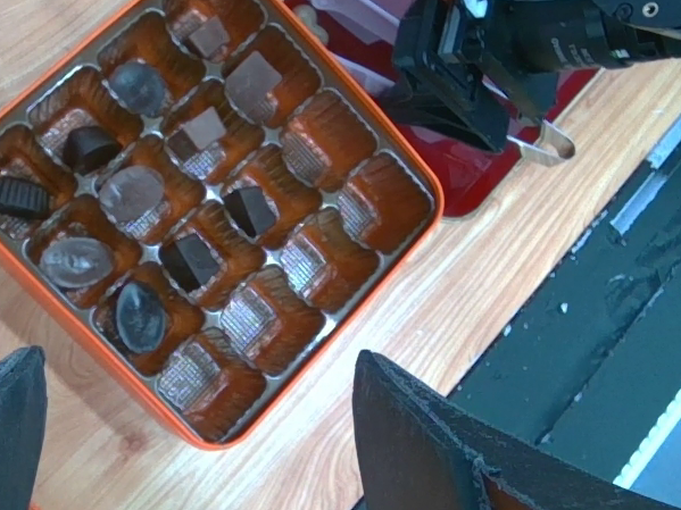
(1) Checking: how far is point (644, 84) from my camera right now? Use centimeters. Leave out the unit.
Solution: 54.0
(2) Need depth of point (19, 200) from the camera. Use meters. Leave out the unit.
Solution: 0.332
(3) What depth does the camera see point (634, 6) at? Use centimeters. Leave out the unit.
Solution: 28.0
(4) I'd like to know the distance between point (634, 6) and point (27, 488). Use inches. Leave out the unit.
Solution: 10.1
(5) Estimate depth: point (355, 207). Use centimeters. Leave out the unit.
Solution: 39.8
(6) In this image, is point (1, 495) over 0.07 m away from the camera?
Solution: Yep
